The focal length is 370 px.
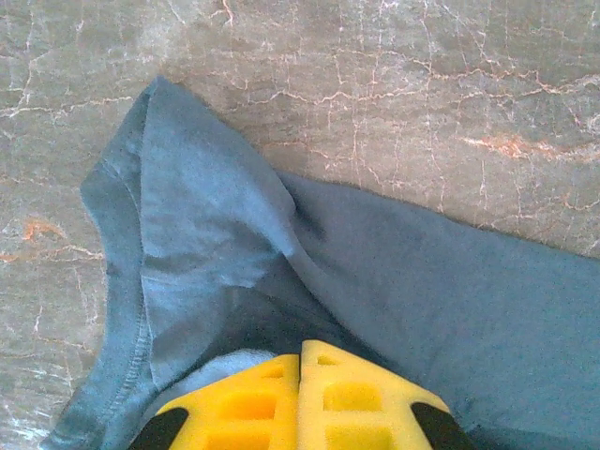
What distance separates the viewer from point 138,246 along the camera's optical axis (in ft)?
0.597

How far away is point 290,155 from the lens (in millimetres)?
181

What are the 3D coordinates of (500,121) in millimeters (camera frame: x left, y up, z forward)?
(-104, 53, 185)

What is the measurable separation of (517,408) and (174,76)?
28.0 cm

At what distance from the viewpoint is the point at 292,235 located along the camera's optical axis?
0.181 meters

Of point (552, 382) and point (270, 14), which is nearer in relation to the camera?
point (270, 14)

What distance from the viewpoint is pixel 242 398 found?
70mm

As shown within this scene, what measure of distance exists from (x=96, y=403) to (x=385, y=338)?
0.557 ft

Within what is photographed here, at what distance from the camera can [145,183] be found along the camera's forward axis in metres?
0.169

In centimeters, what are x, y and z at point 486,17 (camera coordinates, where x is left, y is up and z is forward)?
(-8.9, 9.7, 17.0)

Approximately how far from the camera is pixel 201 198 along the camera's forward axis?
0.171 m

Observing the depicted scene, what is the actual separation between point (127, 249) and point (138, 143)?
5.3cm

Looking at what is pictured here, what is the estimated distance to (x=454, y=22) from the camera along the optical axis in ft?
0.556

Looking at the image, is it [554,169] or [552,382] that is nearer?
[554,169]

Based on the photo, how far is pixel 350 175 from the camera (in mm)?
186

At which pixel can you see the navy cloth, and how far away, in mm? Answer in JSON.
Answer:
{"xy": [450, 300], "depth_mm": 209}

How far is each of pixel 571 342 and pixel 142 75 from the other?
282 mm
